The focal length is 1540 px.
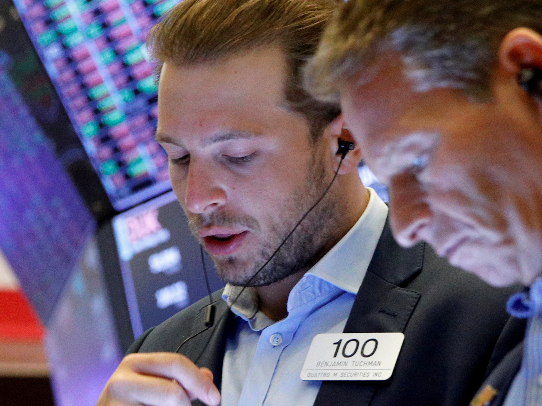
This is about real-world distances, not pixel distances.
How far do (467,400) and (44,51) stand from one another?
97.5 inches

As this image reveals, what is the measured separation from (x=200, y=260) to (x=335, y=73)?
215cm

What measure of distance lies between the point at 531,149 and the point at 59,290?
3.29m

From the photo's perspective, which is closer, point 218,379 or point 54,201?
point 218,379

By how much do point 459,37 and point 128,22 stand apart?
249 centimetres

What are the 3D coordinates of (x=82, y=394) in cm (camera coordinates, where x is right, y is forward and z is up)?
(-54, 440, -55)

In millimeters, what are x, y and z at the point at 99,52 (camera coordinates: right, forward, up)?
(-429, 3882, 378)

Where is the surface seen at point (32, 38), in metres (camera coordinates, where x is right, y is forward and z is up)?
(-0.62, 4.02, 0.43)

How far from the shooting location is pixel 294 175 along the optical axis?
6.52 ft

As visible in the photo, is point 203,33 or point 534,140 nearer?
point 534,140

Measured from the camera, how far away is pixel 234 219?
1996 millimetres

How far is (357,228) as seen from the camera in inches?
78.3

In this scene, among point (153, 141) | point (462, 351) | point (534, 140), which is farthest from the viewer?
point (153, 141)

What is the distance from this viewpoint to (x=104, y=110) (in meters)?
3.91

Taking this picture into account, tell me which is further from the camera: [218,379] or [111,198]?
[111,198]

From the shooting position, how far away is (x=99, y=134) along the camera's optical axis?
3.95 m

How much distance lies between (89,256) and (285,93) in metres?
2.23

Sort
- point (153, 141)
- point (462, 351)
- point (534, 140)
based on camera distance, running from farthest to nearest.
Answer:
1. point (153, 141)
2. point (462, 351)
3. point (534, 140)

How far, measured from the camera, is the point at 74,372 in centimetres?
450

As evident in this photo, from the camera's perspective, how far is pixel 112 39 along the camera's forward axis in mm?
3844

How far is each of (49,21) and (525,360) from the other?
2.69 m

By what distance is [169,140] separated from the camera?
2.03m

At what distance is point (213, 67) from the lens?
2.00 m
